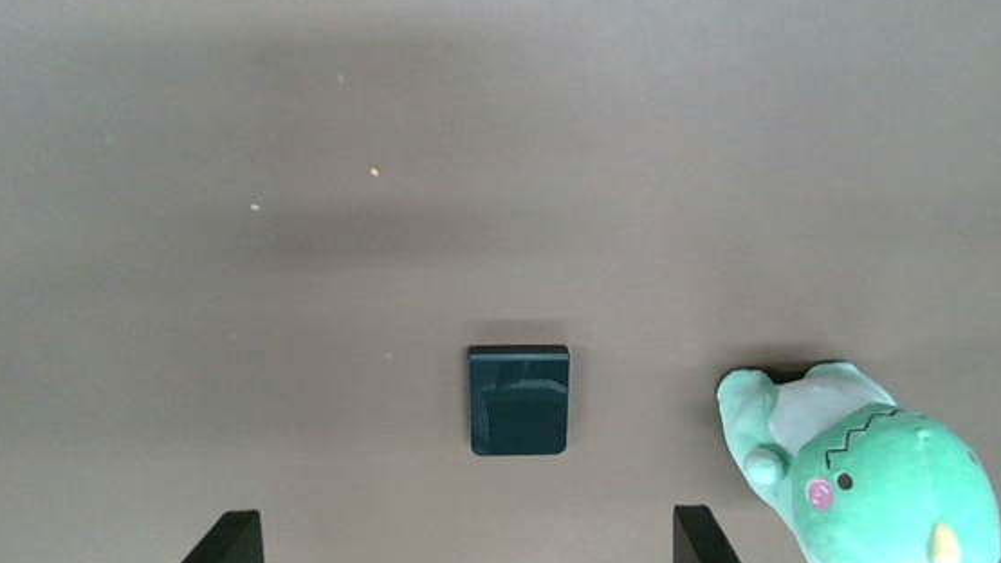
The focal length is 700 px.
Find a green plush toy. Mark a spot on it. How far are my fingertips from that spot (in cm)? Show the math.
Where the fingertips would meet: at (468, 520), depth ≈ 16.4 cm
Green plush toy: at (884, 498), depth ≈ 35.3 cm
Forward = object depth - fingertip depth = 35.3 - 16.4 = 18.9 cm
Right of the fingertips ≈ 20.0 cm
Down from the fingertips ≈ 5.9 cm
Distance = sqrt(forward^2 + right^2 + down^2) = sqrt(18.9^2 + 20.0^2 + 5.9^2) = 28.1 cm
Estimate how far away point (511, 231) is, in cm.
46.7
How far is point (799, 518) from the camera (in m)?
0.39
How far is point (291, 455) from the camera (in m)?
0.53
